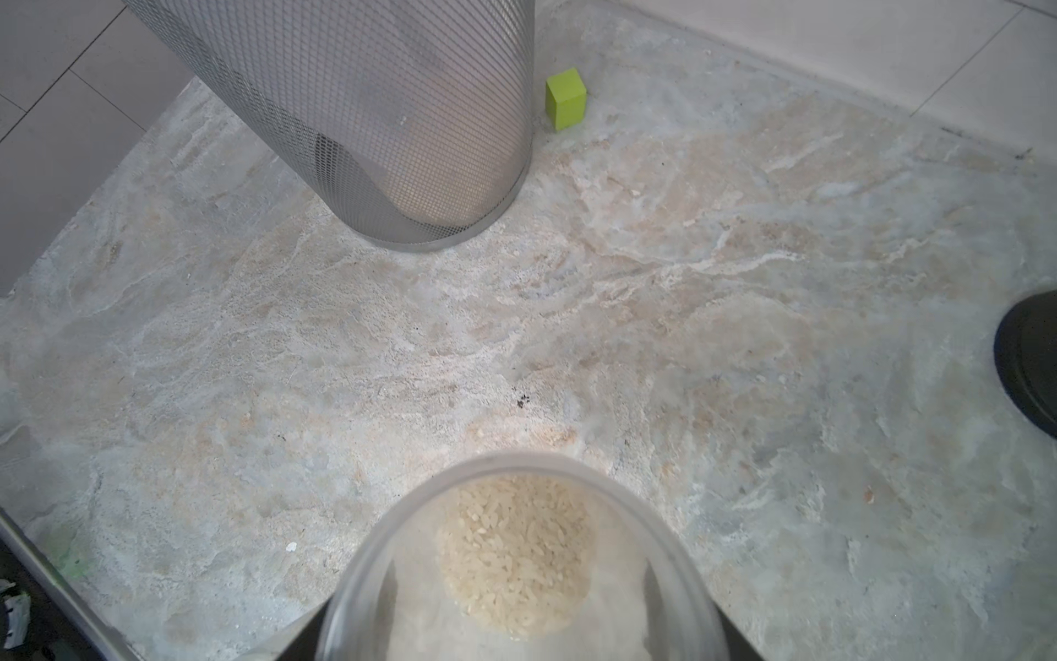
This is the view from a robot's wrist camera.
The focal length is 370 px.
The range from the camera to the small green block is 34.8 cm.
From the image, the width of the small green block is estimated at 4.0 cm.
